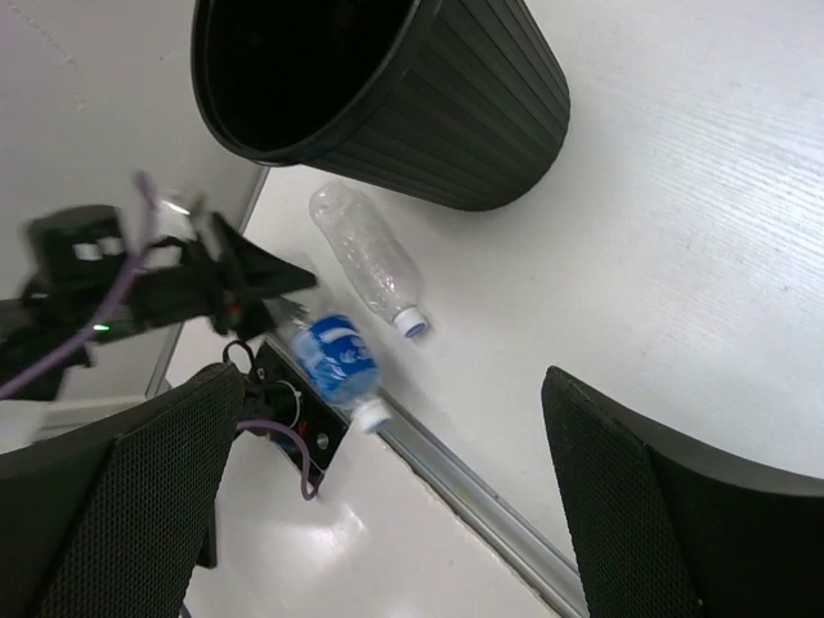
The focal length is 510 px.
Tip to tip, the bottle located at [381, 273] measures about 0.208 m.
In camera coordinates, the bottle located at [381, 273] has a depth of 0.557 m.
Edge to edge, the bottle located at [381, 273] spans 0.070 m.
